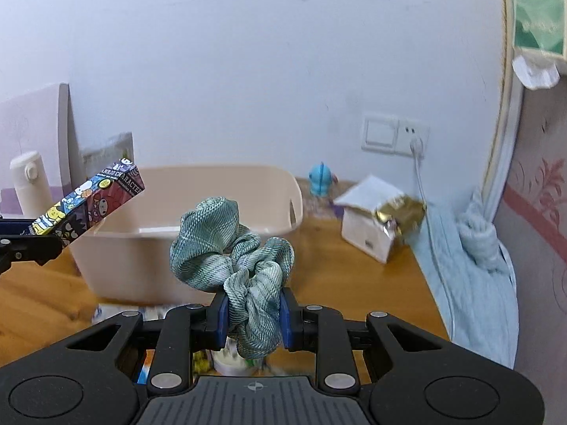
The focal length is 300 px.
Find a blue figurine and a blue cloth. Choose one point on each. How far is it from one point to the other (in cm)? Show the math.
Blue figurine: pixel (320, 175), depth: about 60.4 cm
Blue cloth: pixel (473, 262), depth: about 49.4 cm
Offset across the image: about 37.1 cm
Depth offset = 60.4 - 49.4 = 11.0 cm
Distance = sqrt(offset across the image^2 + depth offset^2) = sqrt(37.1^2 + 11.0^2) = 38.7 cm
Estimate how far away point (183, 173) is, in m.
0.460
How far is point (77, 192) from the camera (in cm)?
21.0
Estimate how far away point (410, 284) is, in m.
0.385
